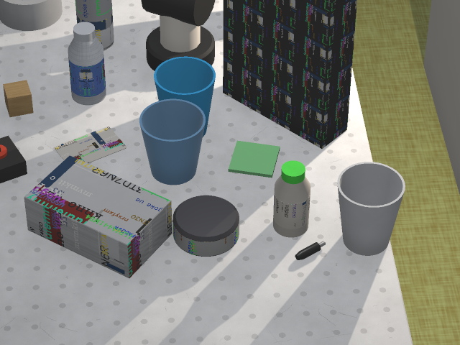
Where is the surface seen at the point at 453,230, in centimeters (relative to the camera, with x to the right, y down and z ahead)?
(45.7, 11.8, 301.0)

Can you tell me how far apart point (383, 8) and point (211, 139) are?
5.392 feet

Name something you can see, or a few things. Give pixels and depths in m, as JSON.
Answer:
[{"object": "can", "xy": [205, 226], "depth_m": 1.855}, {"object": "plug", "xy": [309, 251], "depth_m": 1.857}]

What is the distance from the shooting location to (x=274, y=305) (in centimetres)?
180.1

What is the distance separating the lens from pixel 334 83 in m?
1.96

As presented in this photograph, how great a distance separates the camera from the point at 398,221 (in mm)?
3027

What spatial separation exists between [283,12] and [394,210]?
31.0 cm

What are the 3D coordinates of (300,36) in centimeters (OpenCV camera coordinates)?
(9.3, -17.9, 192.9)

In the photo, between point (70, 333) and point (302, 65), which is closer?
point (70, 333)

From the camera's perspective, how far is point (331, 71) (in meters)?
1.94

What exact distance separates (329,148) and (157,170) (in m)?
0.24

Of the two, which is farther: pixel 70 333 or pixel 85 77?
pixel 85 77

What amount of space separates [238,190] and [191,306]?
218 mm

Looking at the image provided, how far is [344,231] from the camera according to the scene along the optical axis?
185.8cm

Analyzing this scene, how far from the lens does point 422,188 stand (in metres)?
3.10

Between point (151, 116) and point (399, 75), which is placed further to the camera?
point (399, 75)

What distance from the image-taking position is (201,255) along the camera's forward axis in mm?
1857

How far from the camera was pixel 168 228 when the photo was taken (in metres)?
1.88
